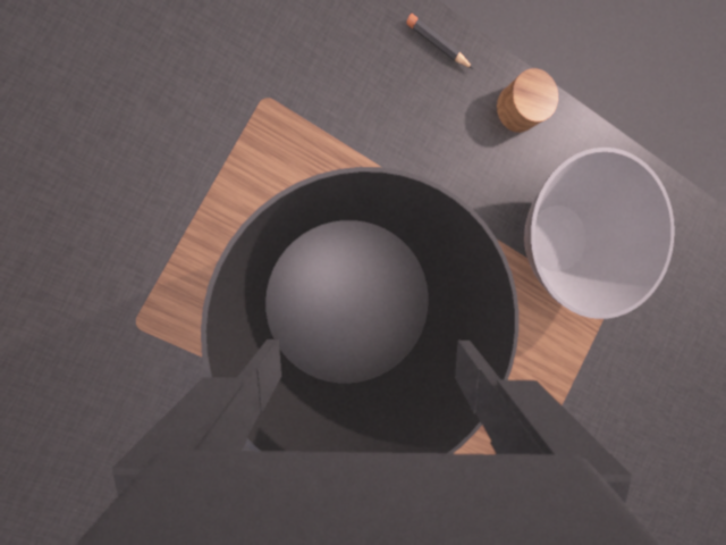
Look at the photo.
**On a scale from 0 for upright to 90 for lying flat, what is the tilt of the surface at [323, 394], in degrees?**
11

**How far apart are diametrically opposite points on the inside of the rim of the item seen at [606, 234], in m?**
0.17

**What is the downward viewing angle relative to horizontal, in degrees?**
80

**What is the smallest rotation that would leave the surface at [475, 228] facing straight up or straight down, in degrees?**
89

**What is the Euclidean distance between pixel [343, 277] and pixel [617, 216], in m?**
0.34

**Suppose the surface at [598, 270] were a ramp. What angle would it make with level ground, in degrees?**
49

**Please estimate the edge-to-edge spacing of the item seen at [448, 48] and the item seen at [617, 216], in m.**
0.15

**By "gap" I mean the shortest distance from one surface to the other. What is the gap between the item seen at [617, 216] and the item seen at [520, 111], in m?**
0.06

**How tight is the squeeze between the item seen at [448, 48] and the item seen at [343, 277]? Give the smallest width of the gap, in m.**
0.20

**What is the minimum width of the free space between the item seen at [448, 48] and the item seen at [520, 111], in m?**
0.04

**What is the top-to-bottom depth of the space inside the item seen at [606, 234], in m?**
0.06

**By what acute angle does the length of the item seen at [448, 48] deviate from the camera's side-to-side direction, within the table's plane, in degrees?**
30

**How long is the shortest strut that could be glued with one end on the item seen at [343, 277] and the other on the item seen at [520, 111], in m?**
0.18

